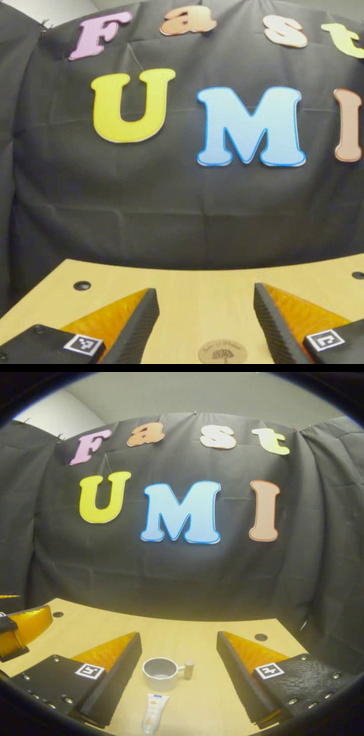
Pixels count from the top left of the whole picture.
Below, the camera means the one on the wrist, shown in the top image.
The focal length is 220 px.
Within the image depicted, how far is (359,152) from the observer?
659mm

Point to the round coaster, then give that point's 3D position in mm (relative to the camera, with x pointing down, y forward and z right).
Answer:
[222,353], at (412, 310, 73)

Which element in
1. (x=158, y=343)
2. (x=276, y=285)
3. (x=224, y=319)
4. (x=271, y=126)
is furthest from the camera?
(x=271, y=126)

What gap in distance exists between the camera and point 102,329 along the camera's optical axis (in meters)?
0.086

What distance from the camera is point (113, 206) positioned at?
2.585 ft

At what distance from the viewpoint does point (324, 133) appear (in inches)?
27.19

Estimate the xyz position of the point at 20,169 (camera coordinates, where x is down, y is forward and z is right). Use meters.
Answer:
(-0.077, 0.809, -0.765)

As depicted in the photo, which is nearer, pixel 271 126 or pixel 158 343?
pixel 158 343

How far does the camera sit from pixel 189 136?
76.8cm

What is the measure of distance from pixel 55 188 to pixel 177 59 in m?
0.774

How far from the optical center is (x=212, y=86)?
747 mm

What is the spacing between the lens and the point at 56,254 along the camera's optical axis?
0.802m

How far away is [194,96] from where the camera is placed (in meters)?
0.758

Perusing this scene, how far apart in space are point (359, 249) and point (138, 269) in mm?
963

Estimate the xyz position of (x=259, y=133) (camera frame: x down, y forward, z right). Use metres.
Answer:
(-0.207, 0.736, 0.278)

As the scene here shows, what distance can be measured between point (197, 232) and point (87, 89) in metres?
0.808

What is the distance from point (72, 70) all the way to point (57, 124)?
30.6cm

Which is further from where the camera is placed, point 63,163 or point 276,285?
point 63,163
